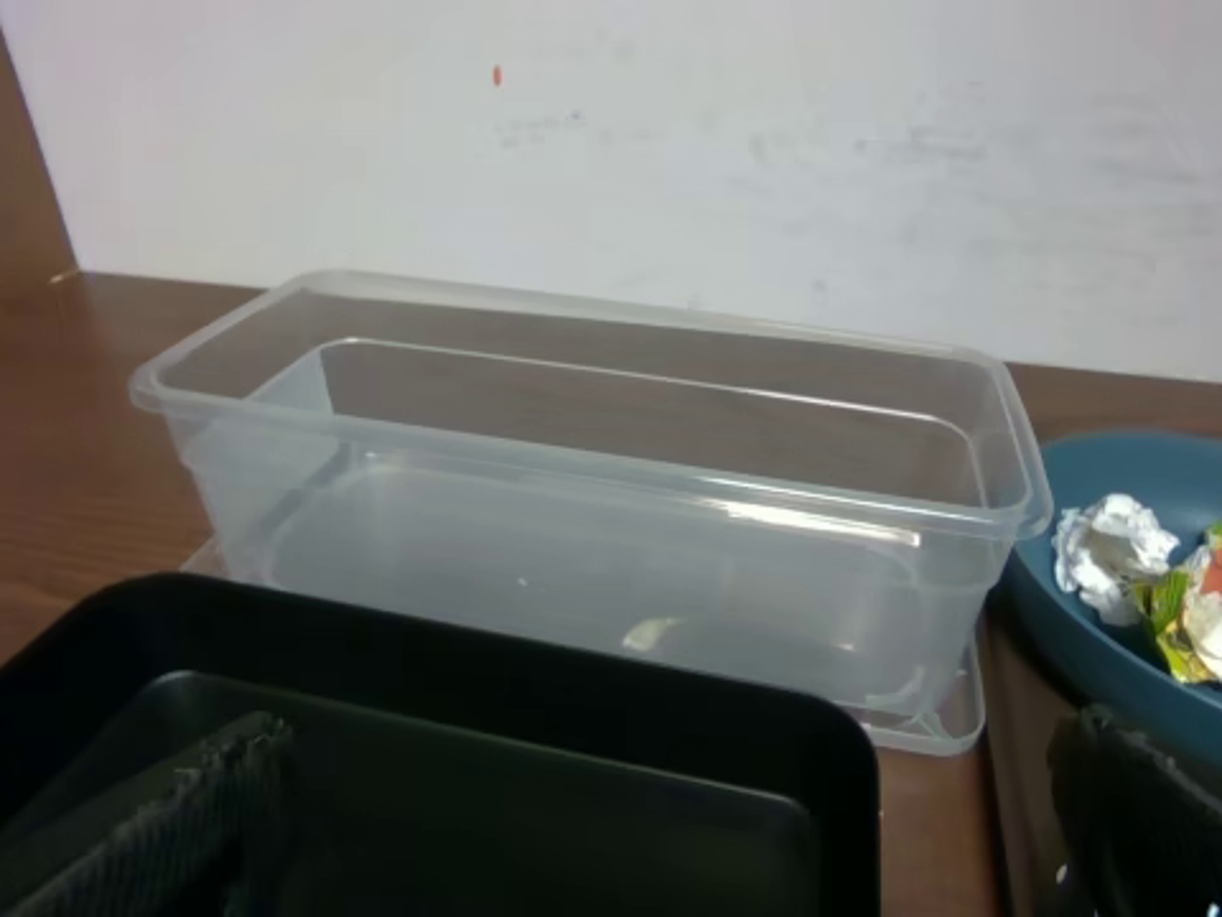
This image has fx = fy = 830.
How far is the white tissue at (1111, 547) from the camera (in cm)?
36.2
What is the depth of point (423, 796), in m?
0.273
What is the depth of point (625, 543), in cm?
28.4
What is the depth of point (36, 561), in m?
0.364
